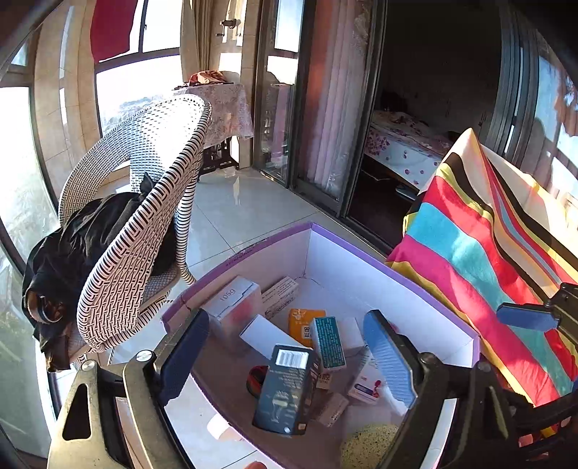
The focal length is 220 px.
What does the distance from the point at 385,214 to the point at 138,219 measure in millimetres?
1422

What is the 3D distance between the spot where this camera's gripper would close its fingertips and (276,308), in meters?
0.190

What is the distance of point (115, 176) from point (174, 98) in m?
1.635

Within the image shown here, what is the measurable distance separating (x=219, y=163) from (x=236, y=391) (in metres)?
1.637

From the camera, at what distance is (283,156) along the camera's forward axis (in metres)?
1.460

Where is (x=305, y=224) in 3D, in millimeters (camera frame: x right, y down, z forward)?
(28, -34, 314)

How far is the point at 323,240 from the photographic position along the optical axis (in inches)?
12.24

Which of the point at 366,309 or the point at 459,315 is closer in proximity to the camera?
the point at 459,315

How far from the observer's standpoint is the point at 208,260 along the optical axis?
0.979 metres

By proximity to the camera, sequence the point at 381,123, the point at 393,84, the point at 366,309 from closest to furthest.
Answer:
the point at 366,309, the point at 381,123, the point at 393,84

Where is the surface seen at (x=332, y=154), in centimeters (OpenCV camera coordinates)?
(27.9, -56.9, 123.8)

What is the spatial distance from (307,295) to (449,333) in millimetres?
224

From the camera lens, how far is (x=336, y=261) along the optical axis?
1.029 feet

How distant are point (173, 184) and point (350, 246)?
230mm

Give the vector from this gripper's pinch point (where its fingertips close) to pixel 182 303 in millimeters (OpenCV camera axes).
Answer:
(-106, 22, 77)

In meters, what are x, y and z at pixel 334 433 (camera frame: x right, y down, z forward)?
(0.056, 0.213, 0.187)

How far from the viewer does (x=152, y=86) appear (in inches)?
51.93

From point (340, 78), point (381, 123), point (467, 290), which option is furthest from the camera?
point (381, 123)

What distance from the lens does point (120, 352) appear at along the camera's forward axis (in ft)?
1.978

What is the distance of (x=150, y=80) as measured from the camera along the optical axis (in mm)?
1263

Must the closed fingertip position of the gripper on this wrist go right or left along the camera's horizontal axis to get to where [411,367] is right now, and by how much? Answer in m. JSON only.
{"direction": "right", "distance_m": 0.049}

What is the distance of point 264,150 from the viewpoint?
1.611 m

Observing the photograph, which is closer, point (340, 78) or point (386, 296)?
point (386, 296)

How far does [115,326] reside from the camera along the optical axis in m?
0.253

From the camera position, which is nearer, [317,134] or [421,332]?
[421,332]

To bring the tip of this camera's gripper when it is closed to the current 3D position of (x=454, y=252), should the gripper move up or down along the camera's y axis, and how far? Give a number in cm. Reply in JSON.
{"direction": "up", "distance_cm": 3.1}

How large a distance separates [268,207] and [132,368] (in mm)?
1296
